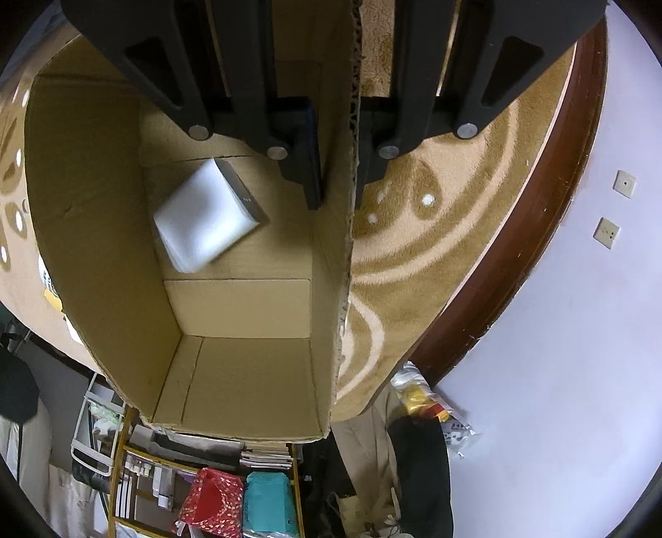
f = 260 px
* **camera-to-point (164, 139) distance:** 5.3in
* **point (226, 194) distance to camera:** 5.5in
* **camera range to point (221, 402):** 6.7in
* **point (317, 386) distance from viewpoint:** 6.8in
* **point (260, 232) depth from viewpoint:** 7.3in
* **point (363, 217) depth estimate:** 8.1in
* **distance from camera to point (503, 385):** 28.2in
